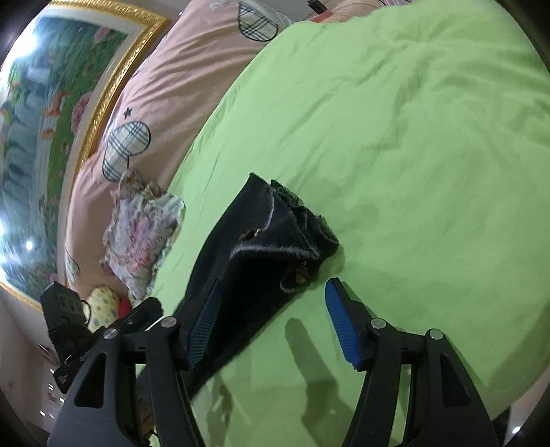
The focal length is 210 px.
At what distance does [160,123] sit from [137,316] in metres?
0.568

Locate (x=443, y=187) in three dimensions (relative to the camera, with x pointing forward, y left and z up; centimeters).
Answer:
(8.7, -9.4, 2.2)

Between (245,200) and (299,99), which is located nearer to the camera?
(245,200)

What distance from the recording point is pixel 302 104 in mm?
243

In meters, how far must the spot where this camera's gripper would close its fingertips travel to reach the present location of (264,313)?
0.037

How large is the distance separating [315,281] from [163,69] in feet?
2.302

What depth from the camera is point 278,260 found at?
0.443 ft

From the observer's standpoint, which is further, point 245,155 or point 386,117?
point 245,155

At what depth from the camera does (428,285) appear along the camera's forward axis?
0.260ft

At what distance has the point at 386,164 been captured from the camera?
12.2 centimetres

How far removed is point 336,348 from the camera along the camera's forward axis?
0.346ft

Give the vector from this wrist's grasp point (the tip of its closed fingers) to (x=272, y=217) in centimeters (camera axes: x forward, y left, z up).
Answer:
(0.8, 0.2, 4.3)

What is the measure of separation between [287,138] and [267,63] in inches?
14.00

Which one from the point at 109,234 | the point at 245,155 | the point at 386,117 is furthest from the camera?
the point at 109,234

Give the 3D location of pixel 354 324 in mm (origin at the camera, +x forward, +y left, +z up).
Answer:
(74, -33, -40)

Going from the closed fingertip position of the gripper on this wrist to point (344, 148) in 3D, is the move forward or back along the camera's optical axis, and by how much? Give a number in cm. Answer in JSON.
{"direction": "forward", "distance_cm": 3.0}

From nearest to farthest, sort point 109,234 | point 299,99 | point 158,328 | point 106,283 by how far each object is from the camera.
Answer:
point 158,328
point 299,99
point 109,234
point 106,283

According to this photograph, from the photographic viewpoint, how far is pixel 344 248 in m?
0.127

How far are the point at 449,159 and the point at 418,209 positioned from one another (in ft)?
0.131

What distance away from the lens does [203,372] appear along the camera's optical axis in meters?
0.189

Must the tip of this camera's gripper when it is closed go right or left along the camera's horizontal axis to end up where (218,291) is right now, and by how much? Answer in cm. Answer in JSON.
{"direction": "left", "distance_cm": 3.1}

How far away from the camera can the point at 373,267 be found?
0.350 ft

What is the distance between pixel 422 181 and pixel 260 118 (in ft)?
1.015

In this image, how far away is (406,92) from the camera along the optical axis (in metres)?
0.121

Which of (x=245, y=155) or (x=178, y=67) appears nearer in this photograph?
(x=245, y=155)

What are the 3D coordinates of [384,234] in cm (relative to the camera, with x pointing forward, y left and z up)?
(10.8, -6.3, -0.5)

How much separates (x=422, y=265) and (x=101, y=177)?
76.9 centimetres
